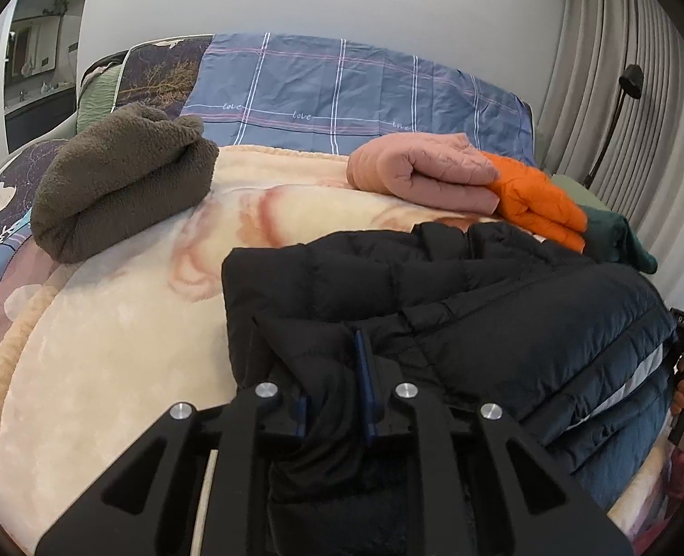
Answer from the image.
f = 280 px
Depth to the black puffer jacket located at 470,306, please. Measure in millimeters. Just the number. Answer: 160
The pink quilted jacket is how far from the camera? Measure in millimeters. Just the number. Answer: 392
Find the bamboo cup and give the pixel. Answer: no bamboo cup visible
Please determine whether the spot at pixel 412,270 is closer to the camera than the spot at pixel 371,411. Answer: nope
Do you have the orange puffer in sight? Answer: yep
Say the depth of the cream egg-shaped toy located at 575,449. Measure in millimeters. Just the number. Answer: not in view
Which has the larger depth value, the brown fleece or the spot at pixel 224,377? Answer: brown fleece
